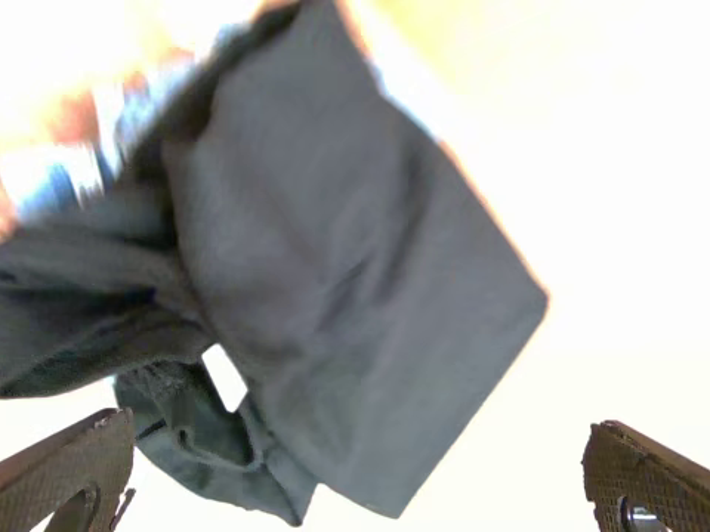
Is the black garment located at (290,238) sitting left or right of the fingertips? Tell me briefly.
My answer: left.
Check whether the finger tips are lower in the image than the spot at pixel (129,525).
No.
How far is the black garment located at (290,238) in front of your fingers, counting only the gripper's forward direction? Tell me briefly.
Still 116 mm.
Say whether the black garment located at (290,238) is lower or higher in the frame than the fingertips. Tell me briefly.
In the frame, the black garment located at (290,238) appears higher than the fingertips.
